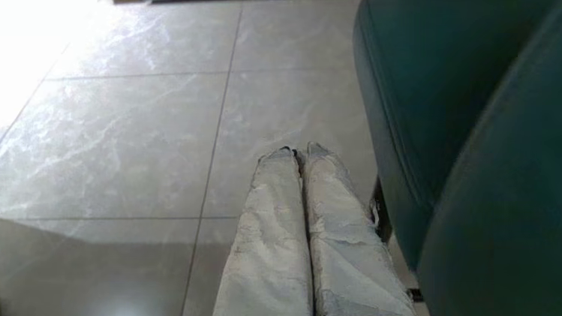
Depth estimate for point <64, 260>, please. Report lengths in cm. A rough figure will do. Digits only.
99

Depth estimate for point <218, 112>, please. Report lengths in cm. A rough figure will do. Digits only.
137

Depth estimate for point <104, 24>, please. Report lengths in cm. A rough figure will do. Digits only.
184

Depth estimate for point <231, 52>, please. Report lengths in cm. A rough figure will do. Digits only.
164

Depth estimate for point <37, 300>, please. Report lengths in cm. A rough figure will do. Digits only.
91

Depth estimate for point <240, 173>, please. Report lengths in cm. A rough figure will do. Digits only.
118

